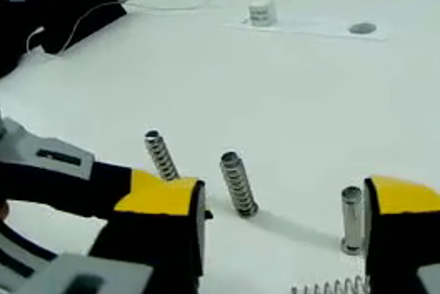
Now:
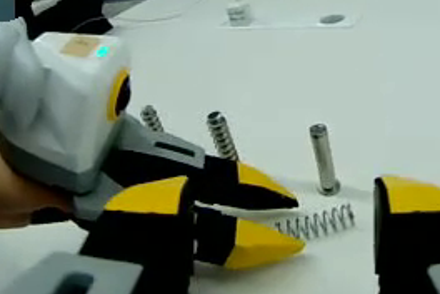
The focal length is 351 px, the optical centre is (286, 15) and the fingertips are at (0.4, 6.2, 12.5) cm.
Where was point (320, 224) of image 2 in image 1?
[341, 291]
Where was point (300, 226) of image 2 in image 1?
[319, 292]
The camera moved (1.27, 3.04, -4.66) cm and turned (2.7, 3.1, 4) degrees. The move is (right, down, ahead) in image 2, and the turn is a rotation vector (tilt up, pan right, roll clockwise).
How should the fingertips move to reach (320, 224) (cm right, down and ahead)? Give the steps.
Match in image 1: (341, 291)
Lens distortion: too large to triangulate
Estimated depth: about 19.9 cm
Right of the camera: about 2.2 cm
Down from the camera: about 13.6 cm
Offset = (right, down, depth) - fingertips = (2.2, 13.6, 19.9) - (0.4, 6.2, 12.5) = (1.8, 7.4, 7.4) cm
Between the fingers? no
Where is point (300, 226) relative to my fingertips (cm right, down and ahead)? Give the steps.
Match in image 1: (319, 292)
Lens distortion: too large to triangulate
Estimated depth: about 19.7 cm
Right of the camera: about 0.9 cm
Down from the camera: about 13.5 cm
Offset = (right, down, depth) - fingertips = (0.9, 13.5, 19.7) - (0.4, 6.2, 12.5) = (0.5, 7.3, 7.2) cm
Between the fingers? no
